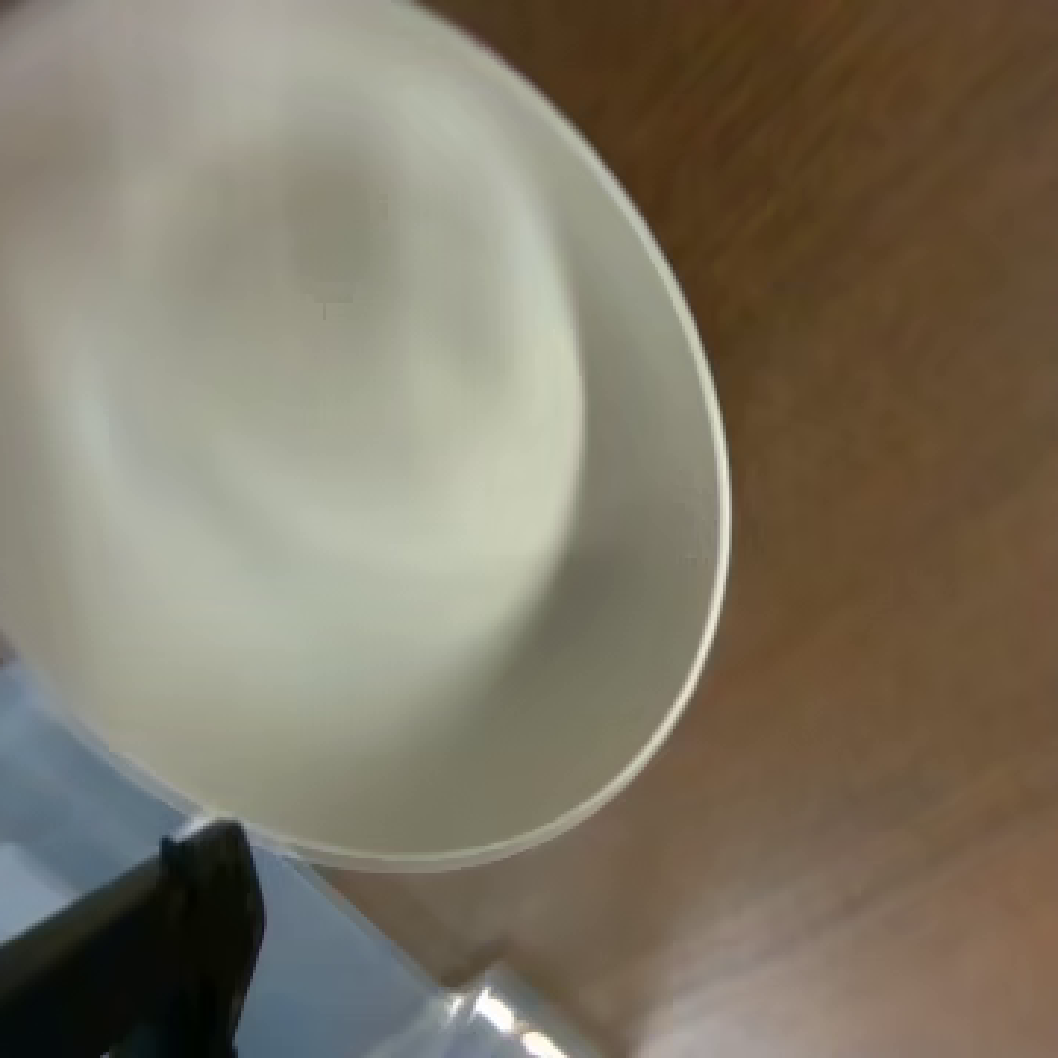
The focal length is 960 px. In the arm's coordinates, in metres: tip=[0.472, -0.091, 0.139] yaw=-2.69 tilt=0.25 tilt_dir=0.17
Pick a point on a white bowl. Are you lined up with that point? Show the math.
White bowl: at (298, 383)
Going straight down, the gripper lands at: (810, 468)
Gap right in the image ≈ -0.135 m
Gap up in the image ≈ 0.013 m
Image right, in the arm's axes = (cos(yaw), sin(yaw)) = (cos(-2.69), sin(-2.69)) = (-0.900, -0.436)
Image up, in the arm's axes = (-sin(yaw), cos(yaw)) = (0.436, -0.900)
Move = gap right * image right + gap up * image up = -0.135 * (-0.900, -0.436) + 0.013 * (0.436, -0.900) = (0.127, 0.047) m
New position = tip + move = (0.472, -0.091) + (0.127, 0.047) = (0.599, -0.044) m
Distance to move = sqrt(0.127^2 + 0.047^2) = 0.135 m
Lined up (within 0.02 m)? 0.135 >= 0.02, so no
